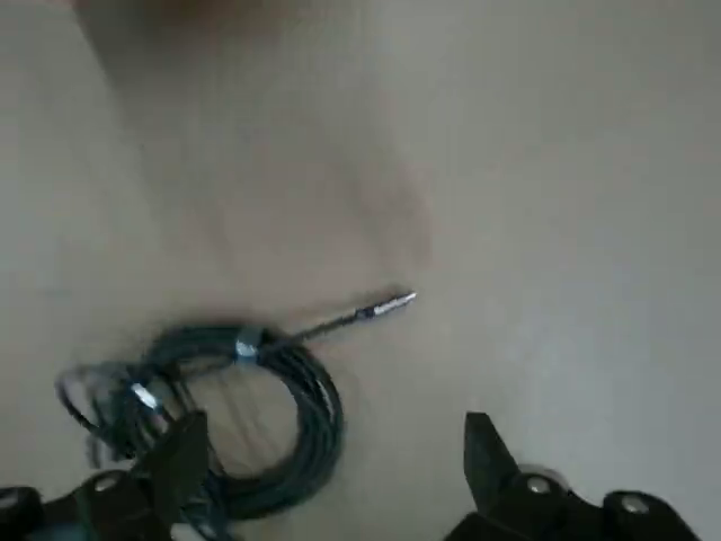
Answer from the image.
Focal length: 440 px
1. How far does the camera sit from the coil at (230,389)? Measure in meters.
0.274
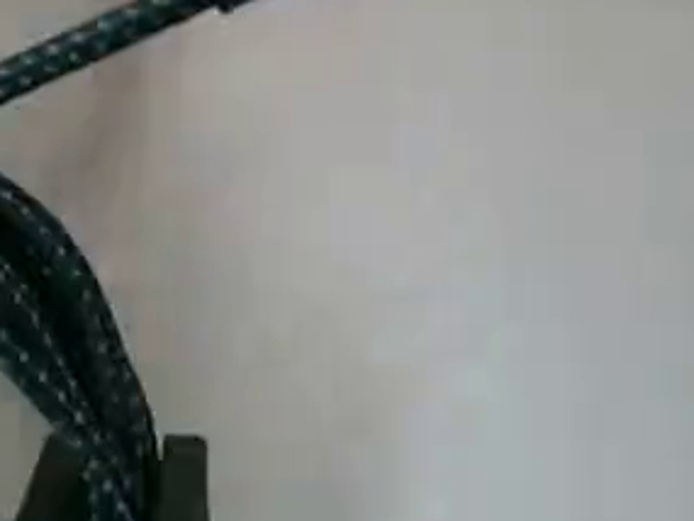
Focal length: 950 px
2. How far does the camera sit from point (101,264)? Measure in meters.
0.294
